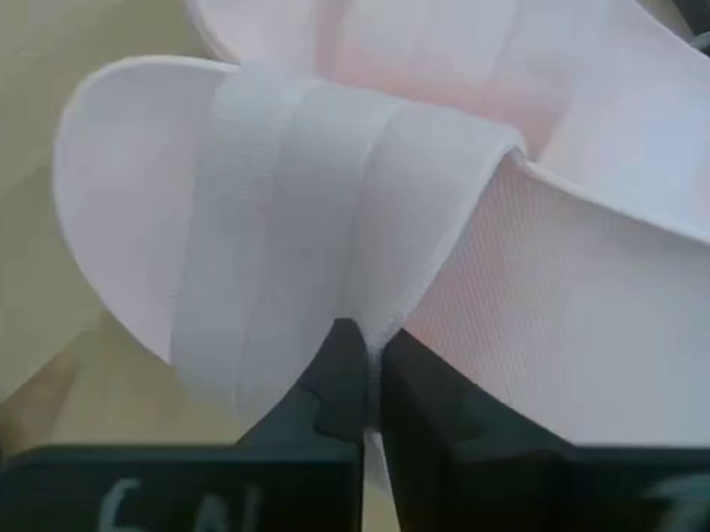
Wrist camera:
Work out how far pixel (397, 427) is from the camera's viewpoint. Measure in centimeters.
Estimated at 7.5 centimeters.
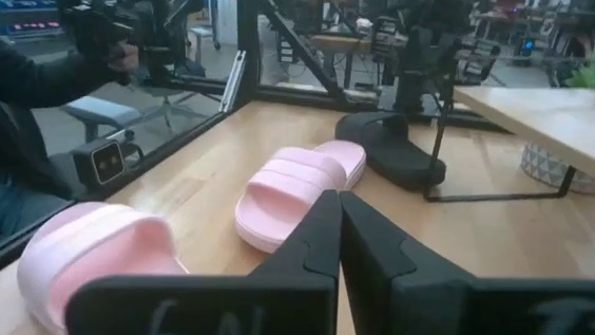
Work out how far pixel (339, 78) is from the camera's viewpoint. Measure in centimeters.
Estimated at 74.3 centimeters.
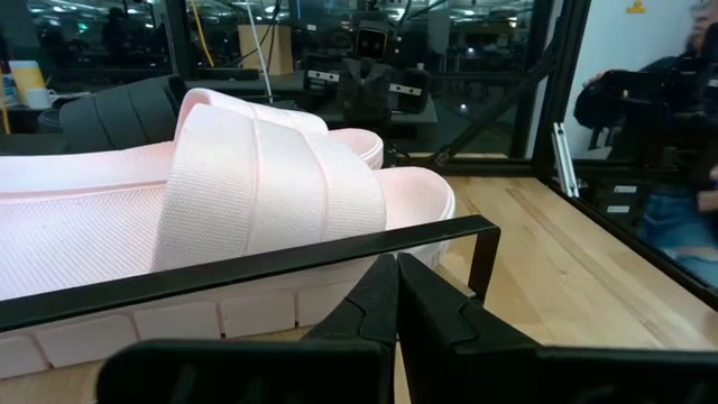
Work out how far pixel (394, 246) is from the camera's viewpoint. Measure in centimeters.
Estimated at 14.4 centimeters.
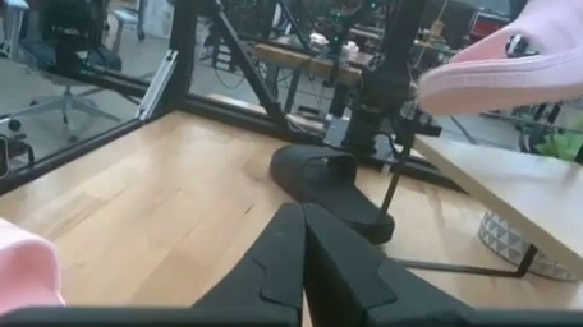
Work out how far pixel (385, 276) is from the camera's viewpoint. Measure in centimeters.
Estimated at 6.9 centimeters.
